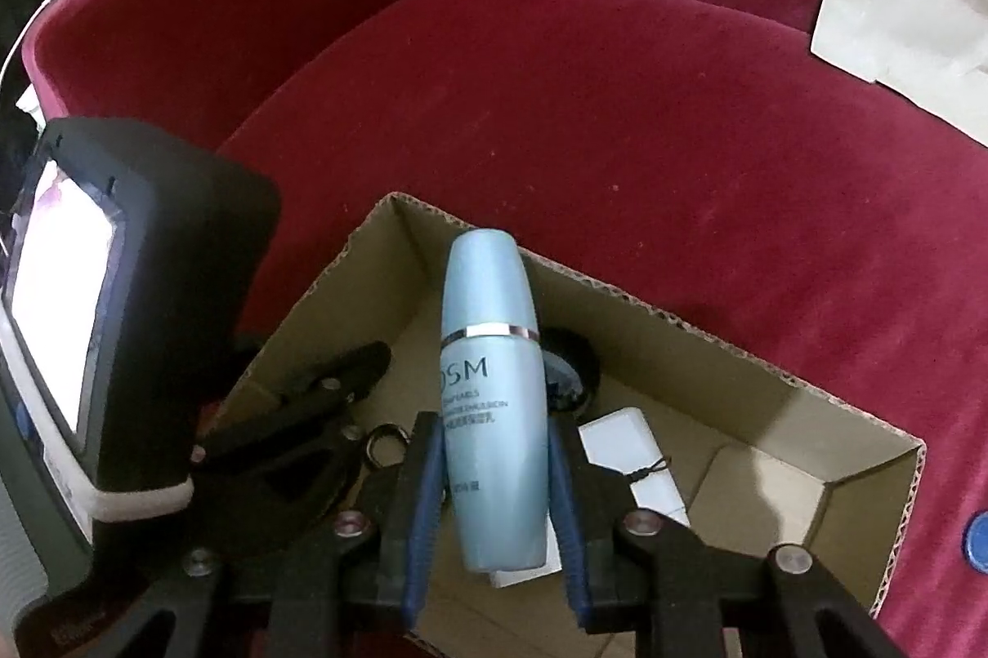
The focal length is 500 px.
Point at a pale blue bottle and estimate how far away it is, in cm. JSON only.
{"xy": [494, 374], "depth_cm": 11.1}
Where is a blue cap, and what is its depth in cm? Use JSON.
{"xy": [489, 289], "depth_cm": 11.8}
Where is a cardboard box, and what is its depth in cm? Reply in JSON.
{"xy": [775, 463], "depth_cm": 17.3}
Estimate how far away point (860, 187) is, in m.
0.228
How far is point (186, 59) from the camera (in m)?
0.305
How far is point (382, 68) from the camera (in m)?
0.358
